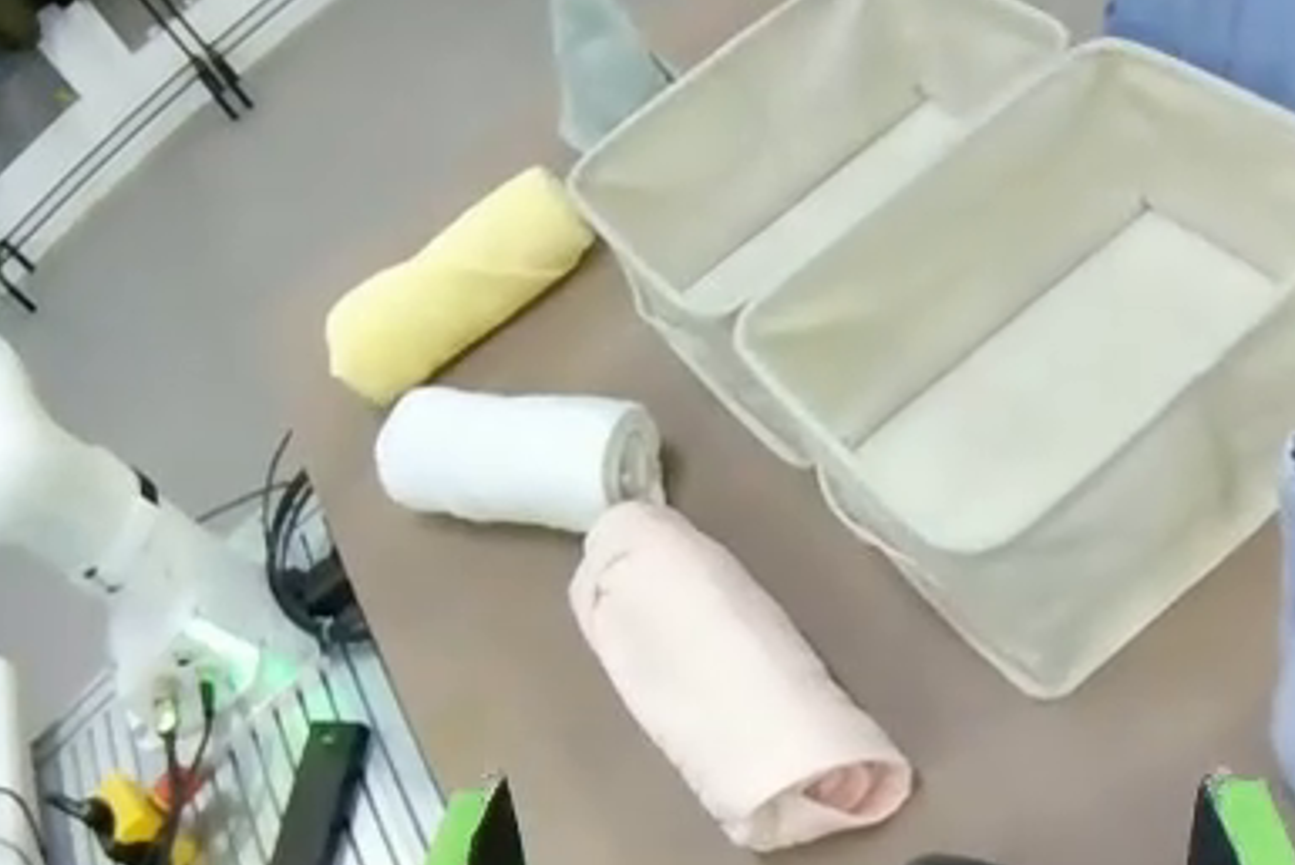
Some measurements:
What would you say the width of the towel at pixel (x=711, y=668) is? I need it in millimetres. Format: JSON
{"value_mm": 91}
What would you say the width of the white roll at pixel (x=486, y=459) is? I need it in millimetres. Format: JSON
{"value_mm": 79}
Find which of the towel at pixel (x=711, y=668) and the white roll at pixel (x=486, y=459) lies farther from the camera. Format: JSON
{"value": "white roll"}
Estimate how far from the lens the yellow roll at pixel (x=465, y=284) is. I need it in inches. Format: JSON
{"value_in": 35.1}
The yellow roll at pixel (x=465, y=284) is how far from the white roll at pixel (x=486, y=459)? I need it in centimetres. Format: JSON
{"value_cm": 20.3}
